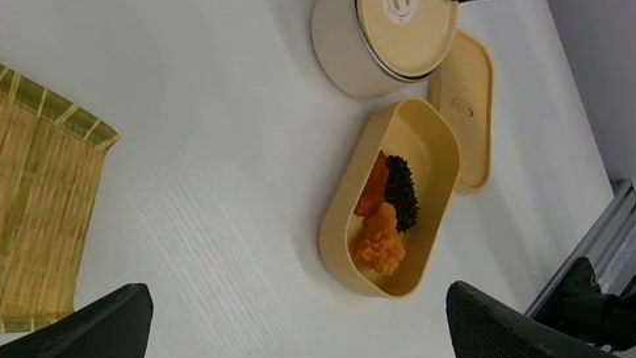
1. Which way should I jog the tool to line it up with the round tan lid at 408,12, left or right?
Right.
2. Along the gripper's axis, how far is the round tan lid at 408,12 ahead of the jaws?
About 13.6 inches.
